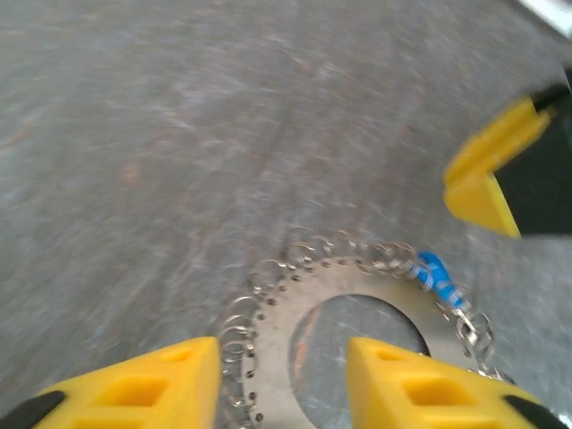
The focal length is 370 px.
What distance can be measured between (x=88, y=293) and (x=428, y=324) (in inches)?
8.55

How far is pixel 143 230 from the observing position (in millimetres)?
256

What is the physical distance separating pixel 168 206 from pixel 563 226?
0.764 feet

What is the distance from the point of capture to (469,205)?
0.19m

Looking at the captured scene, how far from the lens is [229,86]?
0.34 metres

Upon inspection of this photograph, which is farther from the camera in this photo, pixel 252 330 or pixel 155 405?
pixel 252 330

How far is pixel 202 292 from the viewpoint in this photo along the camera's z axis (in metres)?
0.24

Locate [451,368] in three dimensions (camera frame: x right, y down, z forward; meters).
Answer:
(0.033, 0.030, 0.074)

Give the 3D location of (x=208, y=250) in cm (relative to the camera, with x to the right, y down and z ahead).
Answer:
(-5.3, 2.5, 25.3)

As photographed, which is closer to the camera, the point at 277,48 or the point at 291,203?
the point at 291,203

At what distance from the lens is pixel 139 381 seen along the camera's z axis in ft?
0.23

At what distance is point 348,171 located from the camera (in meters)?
0.30

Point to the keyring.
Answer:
(358, 284)

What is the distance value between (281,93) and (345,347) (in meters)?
0.23

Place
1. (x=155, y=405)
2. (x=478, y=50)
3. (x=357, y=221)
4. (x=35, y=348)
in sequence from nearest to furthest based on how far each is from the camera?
(x=155, y=405) → (x=35, y=348) → (x=357, y=221) → (x=478, y=50)

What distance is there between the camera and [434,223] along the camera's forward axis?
0.922ft

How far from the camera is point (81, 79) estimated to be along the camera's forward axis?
0.33 meters

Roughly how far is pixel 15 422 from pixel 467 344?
24.4cm
